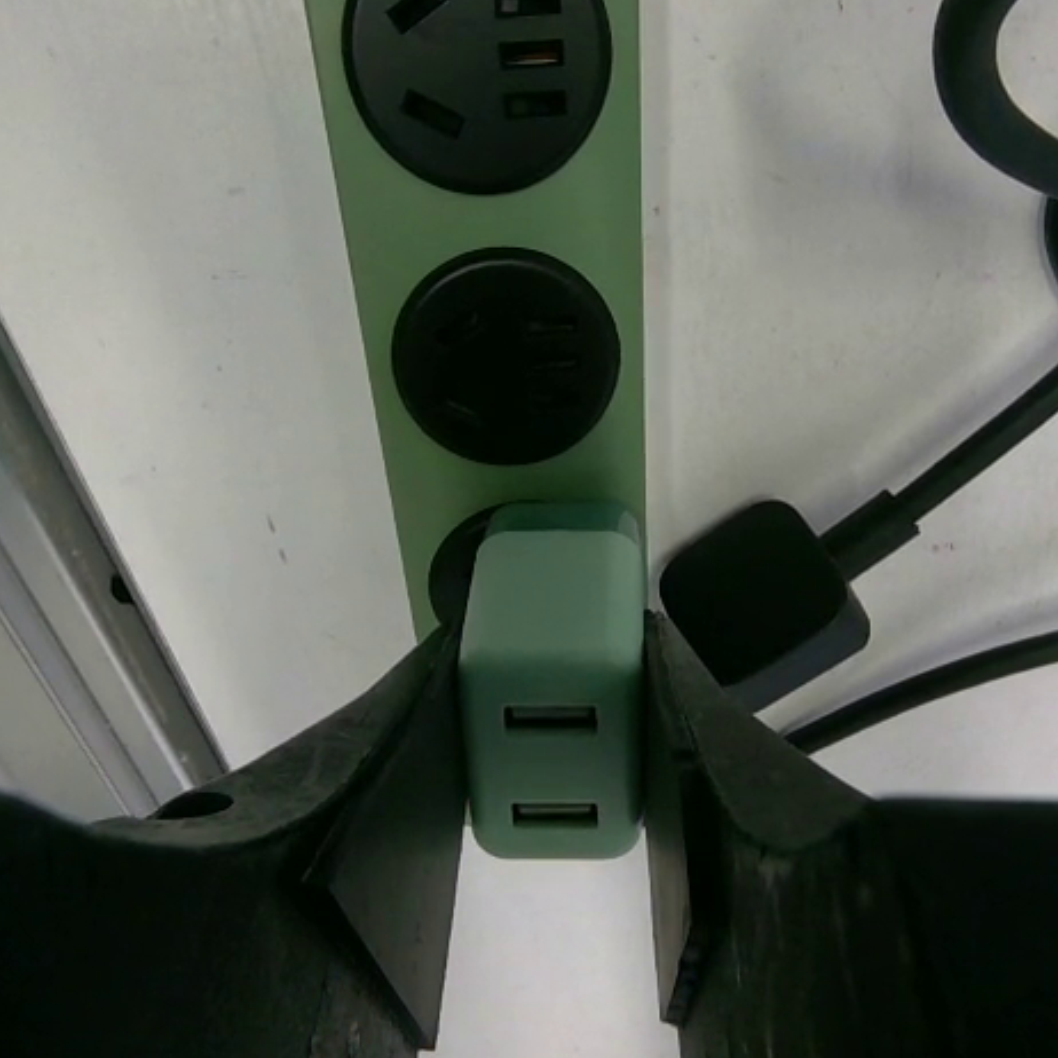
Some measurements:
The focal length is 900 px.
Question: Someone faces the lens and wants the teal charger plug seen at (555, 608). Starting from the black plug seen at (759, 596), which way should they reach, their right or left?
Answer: right

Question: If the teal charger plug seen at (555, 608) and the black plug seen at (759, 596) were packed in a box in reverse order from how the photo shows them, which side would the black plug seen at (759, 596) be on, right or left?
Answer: left

